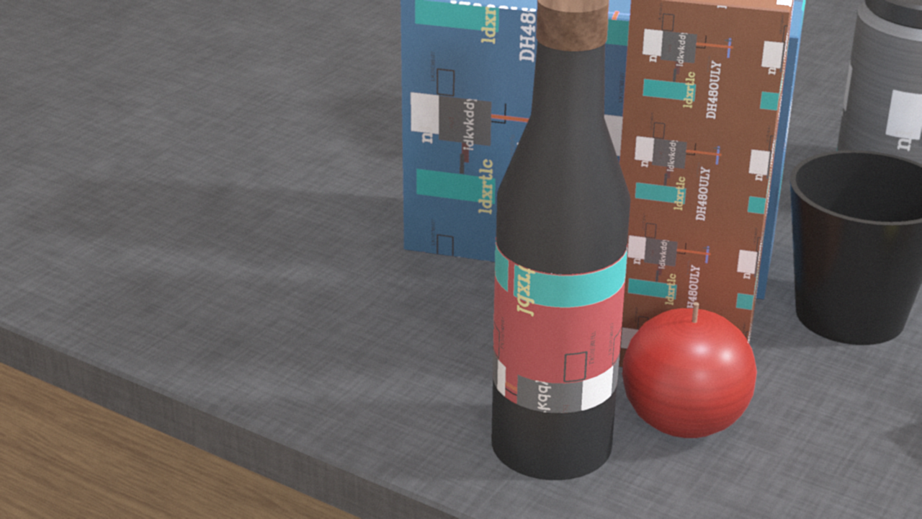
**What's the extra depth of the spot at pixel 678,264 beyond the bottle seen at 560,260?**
about 10.4 cm

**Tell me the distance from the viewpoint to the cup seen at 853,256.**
about 78.0 cm

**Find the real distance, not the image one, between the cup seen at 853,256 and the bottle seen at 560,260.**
about 20.6 cm

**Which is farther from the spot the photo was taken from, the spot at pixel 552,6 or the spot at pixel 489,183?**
the spot at pixel 489,183

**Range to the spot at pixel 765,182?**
about 72.2 cm

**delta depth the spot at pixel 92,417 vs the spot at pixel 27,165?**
about 95.7 cm

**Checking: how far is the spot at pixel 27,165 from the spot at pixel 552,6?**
about 50.3 cm

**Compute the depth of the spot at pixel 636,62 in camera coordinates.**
about 70.7 cm

